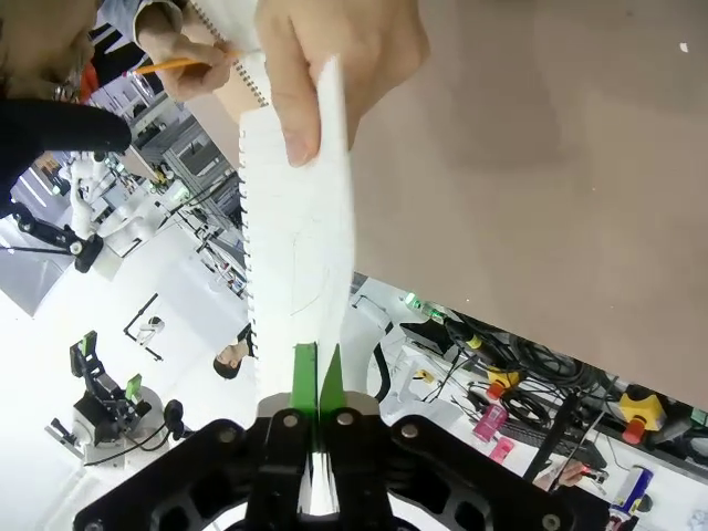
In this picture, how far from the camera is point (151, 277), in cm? 236.4cm.
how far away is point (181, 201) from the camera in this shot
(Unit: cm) 204.5cm.
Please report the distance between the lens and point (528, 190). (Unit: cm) 29.5cm.
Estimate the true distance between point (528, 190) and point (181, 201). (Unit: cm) 208.5cm.
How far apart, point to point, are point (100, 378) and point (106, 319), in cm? 224.5cm.
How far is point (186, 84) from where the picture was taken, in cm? 37.2cm.
